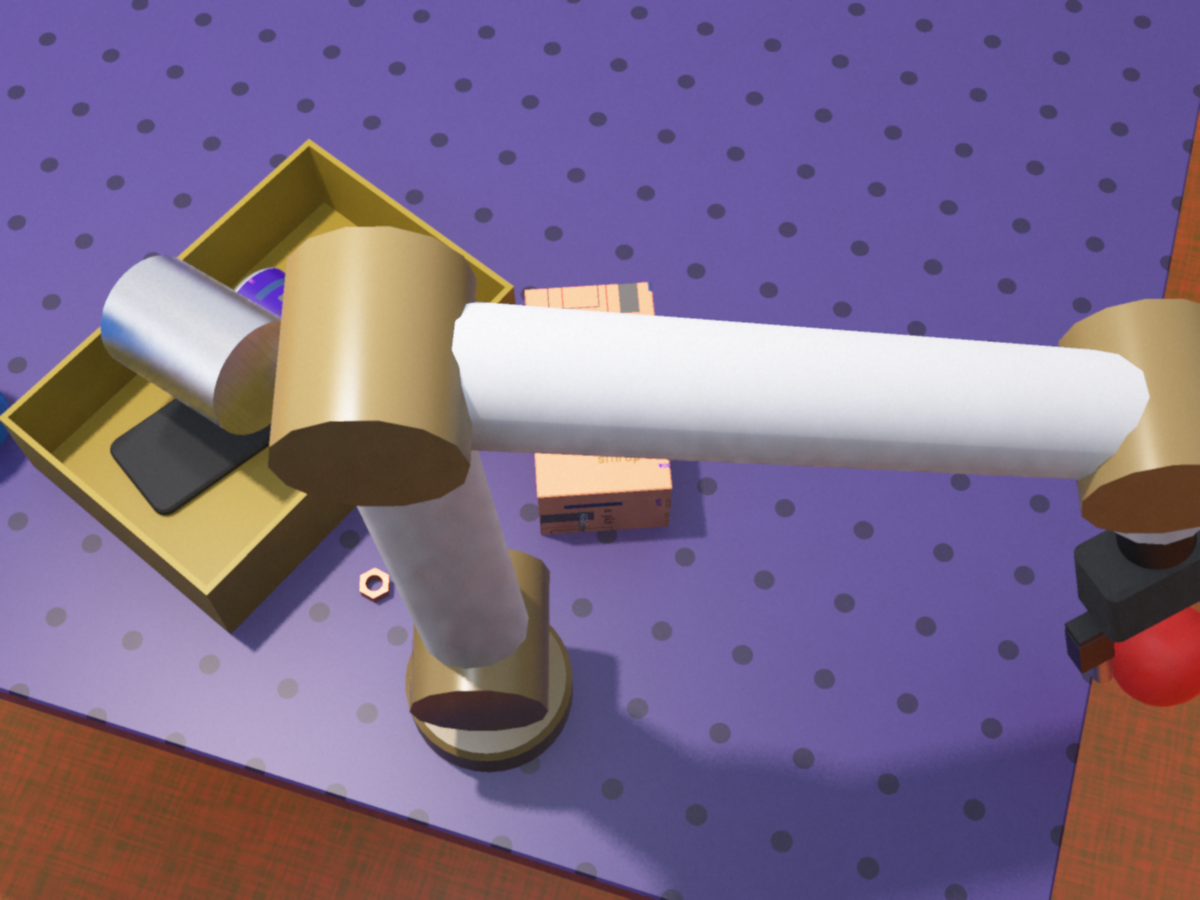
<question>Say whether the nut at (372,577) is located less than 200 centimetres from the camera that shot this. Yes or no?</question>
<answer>yes</answer>
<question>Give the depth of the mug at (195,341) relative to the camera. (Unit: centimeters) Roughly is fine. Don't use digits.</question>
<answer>one hundred five centimetres</answer>
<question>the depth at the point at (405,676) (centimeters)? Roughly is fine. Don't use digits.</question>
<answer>one hundred ten centimetres</answer>
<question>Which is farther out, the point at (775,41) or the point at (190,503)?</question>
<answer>the point at (775,41)</answer>
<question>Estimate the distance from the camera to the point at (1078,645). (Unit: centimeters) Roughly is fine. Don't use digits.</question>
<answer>ninety-five centimetres</answer>
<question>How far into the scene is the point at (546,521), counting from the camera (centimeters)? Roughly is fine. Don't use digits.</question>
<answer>one hundred twelve centimetres</answer>
